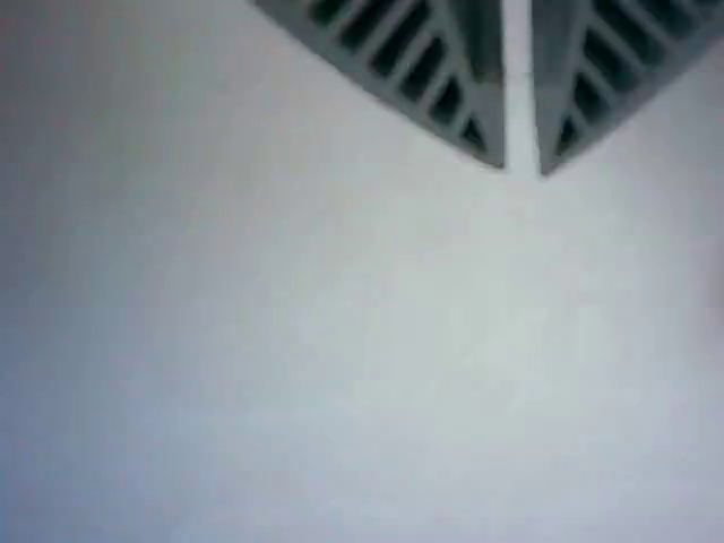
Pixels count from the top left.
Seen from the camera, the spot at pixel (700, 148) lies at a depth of 21.3 cm.
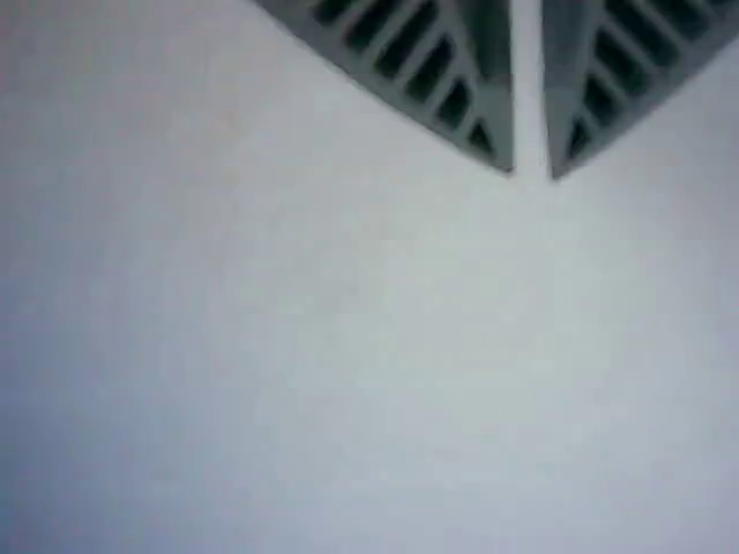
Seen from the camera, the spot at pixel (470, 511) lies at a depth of 15.8 cm.
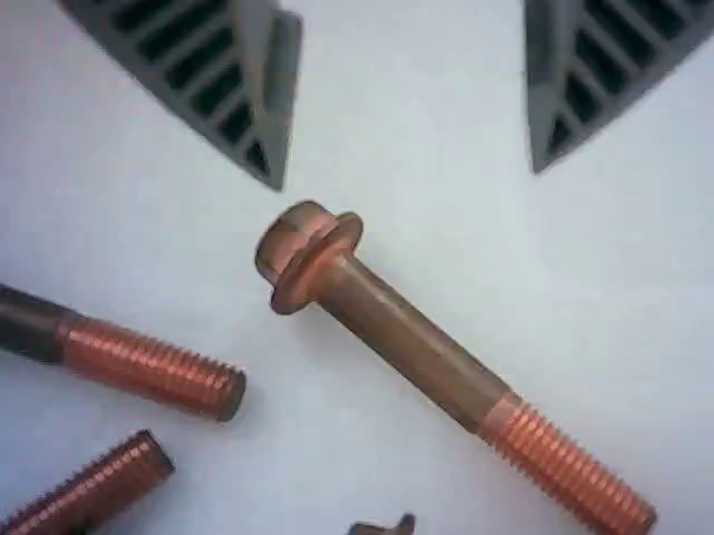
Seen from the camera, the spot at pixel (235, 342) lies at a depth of 21.1 cm.
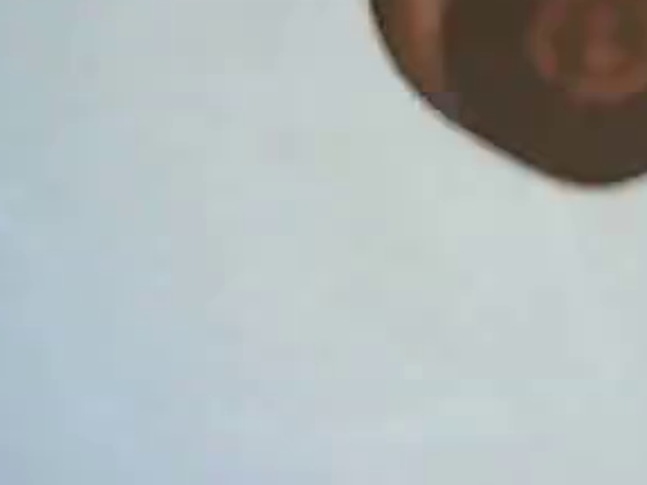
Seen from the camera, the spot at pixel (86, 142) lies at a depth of 22.0 cm.
